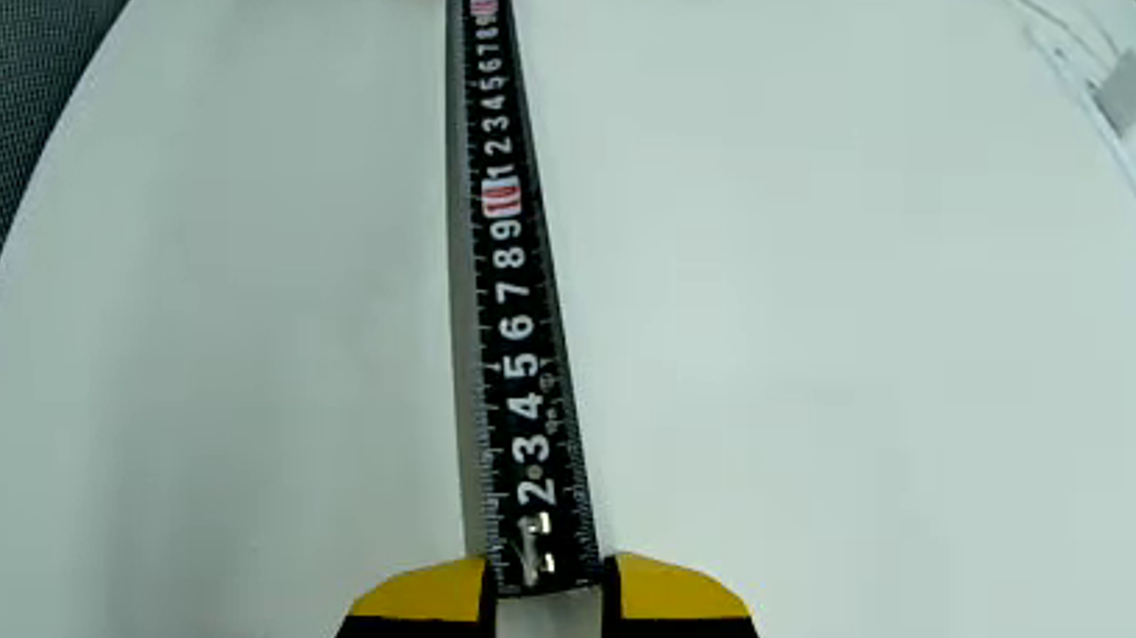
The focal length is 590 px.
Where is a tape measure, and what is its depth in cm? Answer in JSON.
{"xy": [538, 530], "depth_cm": 11.7}
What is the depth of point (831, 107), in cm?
20.4
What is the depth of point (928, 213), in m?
0.181
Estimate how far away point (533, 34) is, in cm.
21.3
